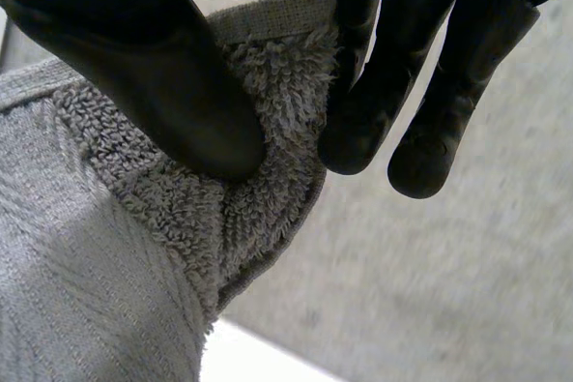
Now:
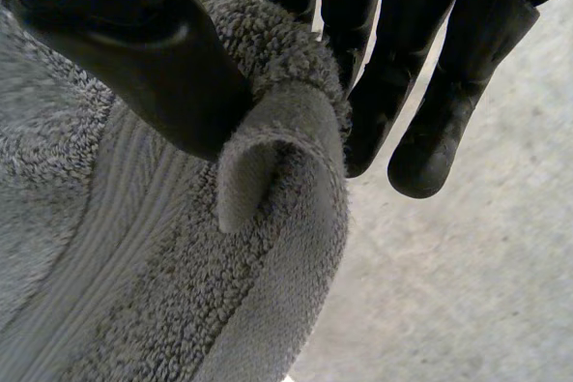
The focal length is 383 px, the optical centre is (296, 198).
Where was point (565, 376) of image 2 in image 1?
out of view
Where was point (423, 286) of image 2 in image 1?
out of view
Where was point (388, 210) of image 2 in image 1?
[510, 190]
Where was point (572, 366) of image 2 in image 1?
out of view
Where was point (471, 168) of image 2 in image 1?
out of view
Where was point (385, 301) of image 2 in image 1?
[558, 306]
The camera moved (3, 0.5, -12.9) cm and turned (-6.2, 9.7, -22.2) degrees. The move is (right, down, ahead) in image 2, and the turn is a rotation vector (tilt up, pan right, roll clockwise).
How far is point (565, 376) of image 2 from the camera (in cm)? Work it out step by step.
Match in image 1: out of view, so can't triangulate
Estimated depth ≈ 66.0 cm
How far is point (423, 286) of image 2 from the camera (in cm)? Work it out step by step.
Match in image 1: out of view, so can't triangulate
Estimated depth ≈ 68.7 cm
